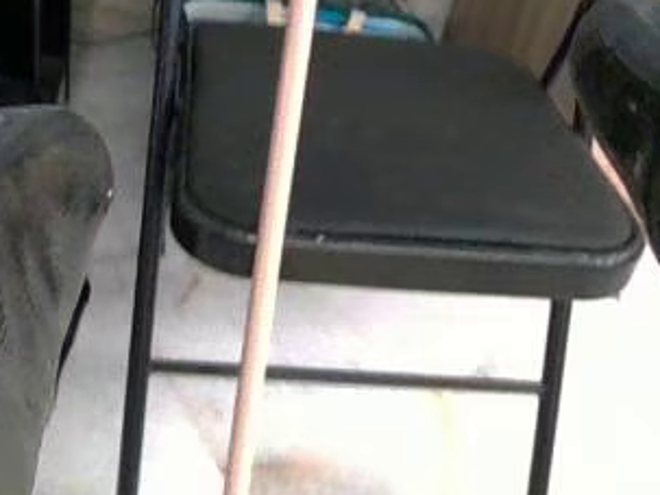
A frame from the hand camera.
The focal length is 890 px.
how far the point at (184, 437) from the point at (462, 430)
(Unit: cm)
roughly 31.3 cm
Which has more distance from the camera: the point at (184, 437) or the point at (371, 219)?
the point at (184, 437)
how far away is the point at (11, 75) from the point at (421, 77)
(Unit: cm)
roughly 49.9 cm
